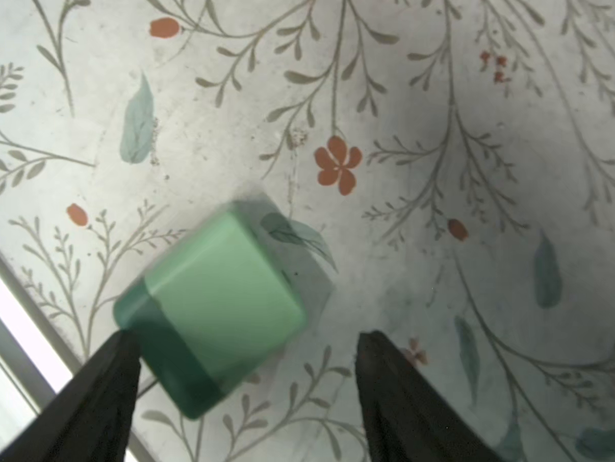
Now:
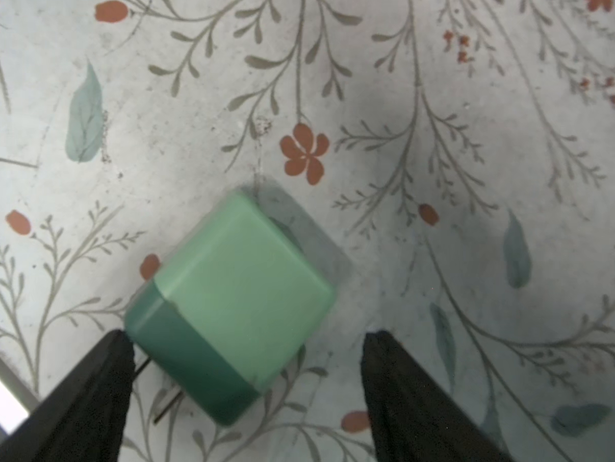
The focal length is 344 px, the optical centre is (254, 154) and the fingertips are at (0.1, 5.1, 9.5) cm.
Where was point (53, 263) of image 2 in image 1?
[105, 253]
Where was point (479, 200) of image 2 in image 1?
[510, 219]
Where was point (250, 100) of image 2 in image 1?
[288, 112]
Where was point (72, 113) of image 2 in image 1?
[126, 119]
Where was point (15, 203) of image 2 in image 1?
[75, 197]
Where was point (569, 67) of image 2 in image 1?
[612, 90]
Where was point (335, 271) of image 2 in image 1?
[362, 277]
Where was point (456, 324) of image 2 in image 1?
[480, 338]
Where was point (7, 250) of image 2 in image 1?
[66, 238]
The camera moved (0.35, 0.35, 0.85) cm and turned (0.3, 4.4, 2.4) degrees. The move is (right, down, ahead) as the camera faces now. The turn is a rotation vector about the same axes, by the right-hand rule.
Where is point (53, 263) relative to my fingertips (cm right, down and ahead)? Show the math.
In image 1: (105, 253)
Lens distortion: small
With the camera's turn undone = (105, 253) rotated by (-0.3, -4.4, -2.4) degrees = (77, 266)
Shift in x = 77 − 53 = 24 px
Pixels from centre = 77 − 254 = -177 px
Depth = (focal length × move right − pixels from centre × move ahead) ÷ shift = (344 × 0.35 − (-177) × 0.85) ÷ 24 = (120.4 − (-150.45)) ÷ 24 = 270.85 ÷ 24 = 11.3 cm
Right of the camera ≈ -6.7 cm
Down from the camera ≈ 3.3 cm
Offset = (right, down, depth) − fingertips = (-6.7, 3.3, 11.3) − (0.1, 5.1, 9.5) = (-6.8, -1.8, 1.8) cm
If I closed now, would that point be between the fingertips? no
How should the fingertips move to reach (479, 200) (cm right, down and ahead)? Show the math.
In image 1: (510, 219)
Lens distortion: small
With the camera's turn undone = (510, 219) rotated by (-0.3, -4.4, -2.4) degrees = (474, 208)
Shift in y = 208 − 200 = 8 px, too small to triangulate
Estimated depth ≈ 12.2 cm
Right of the camera = (x − centre x) × depth ÷ focal length = (479 − 254) × 12.2 ÷ 344 = 8.0 cm
Down from the camera = (y − centre y) × depth ÷ focal length = (200 − 154) × 12.2 ÷ 344 = 1.6 cm
Offset = (right, down, depth) − fingertips = (8.0, 1.6, 12.2) − (0.1, 5.1, 9.5) = (7.9, -3.5, 2.7) cm
If I closed now, would that point be between the fingertips? no
